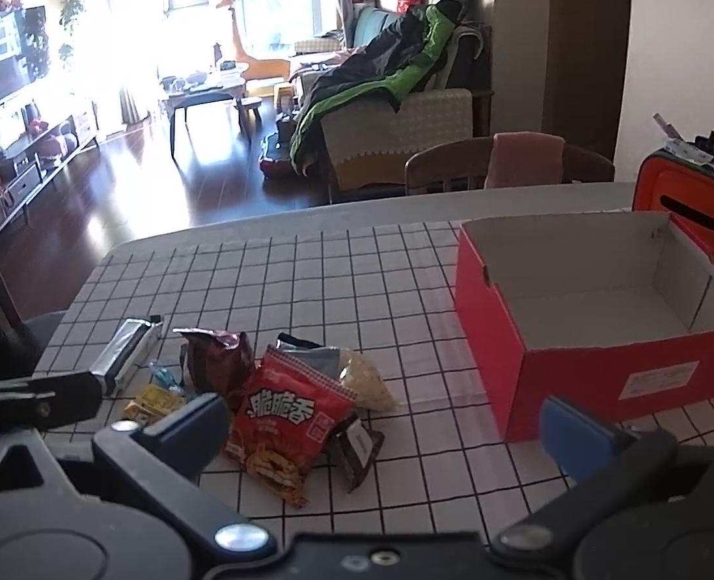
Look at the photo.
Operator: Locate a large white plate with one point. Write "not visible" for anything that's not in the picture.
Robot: not visible
Operator: Point to an open red box. Write "not visible" for anything that's not in the picture.
Robot: 606,324
Operator: Give the pixel coordinates of the silver bar. Write "not visible" for anything that's not in the picture.
Robot: 127,348
Operator: Could you estimate how far point 614,228 is from the camera? Don't use digits.
Robot: fifty-one centimetres
Operator: Give the pixel coordinates of a brown bag. Write "not visible" for anything that's not in the picture.
Robot: 215,363
Operator: How far is point 526,140 from where the picture was taken? Don't use digits.
Robot: ninety-two centimetres
